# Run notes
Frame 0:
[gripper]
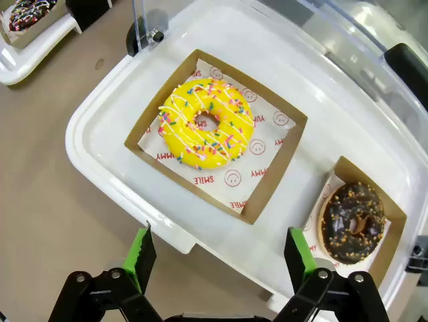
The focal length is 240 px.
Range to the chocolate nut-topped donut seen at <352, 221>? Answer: 245 mm
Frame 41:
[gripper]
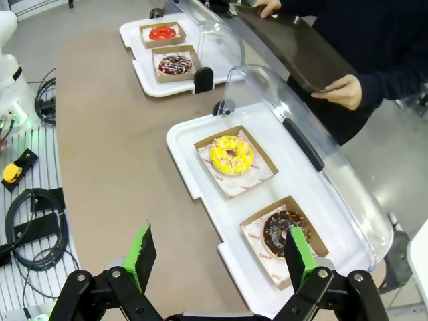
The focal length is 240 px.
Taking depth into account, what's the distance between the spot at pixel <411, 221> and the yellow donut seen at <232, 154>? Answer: 2001 mm
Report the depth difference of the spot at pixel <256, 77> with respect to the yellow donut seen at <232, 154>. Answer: -94 mm
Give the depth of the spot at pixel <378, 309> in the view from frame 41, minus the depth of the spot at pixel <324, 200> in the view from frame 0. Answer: -194 mm
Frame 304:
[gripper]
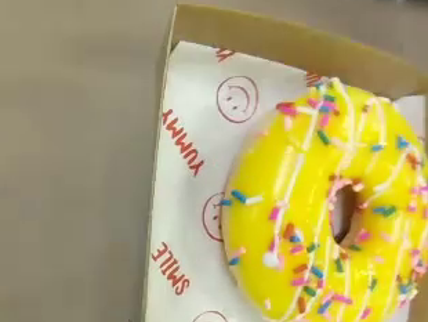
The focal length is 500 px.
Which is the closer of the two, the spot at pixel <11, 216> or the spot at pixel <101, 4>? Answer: the spot at pixel <11, 216>
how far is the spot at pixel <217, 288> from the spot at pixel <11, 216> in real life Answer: 172 mm
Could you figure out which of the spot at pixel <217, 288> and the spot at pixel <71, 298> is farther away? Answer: the spot at pixel <71, 298>
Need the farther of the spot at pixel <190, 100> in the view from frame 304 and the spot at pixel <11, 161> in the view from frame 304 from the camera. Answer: the spot at pixel <11, 161> in the view from frame 304
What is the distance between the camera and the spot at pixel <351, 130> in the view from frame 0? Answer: 284 mm
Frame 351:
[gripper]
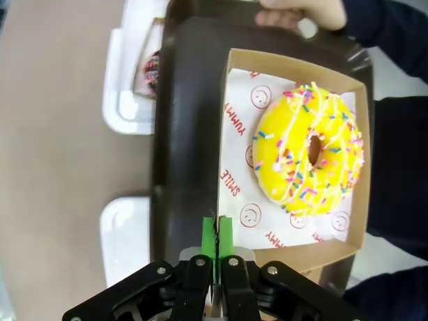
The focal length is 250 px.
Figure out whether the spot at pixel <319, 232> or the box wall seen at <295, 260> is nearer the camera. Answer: the box wall seen at <295, 260>
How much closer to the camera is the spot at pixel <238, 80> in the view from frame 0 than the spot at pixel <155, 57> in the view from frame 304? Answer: 91 mm
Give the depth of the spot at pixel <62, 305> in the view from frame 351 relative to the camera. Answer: 395 mm
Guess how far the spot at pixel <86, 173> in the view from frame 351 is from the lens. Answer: 399 mm
